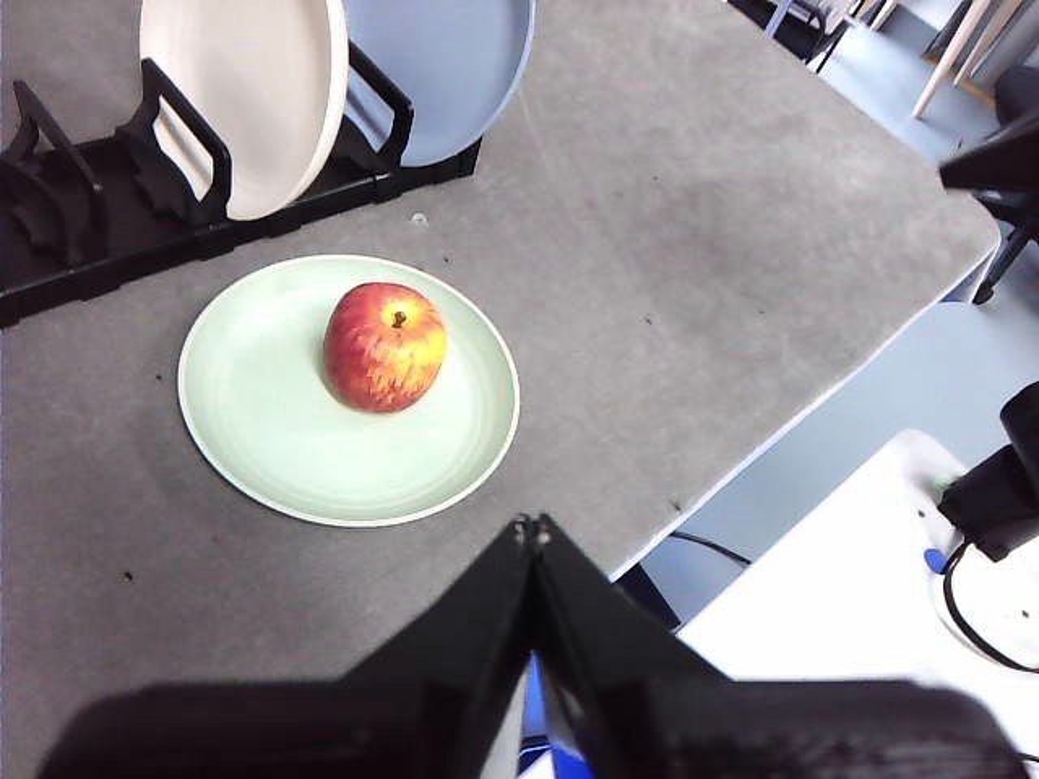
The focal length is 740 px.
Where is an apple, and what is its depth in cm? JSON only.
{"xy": [383, 336], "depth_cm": 41.9}
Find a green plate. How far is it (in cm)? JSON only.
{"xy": [333, 463], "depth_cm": 43.4}
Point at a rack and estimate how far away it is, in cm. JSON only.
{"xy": [99, 215], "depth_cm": 42.4}
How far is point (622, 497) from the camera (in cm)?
48.0
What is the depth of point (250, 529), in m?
0.402
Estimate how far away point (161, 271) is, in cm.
48.0
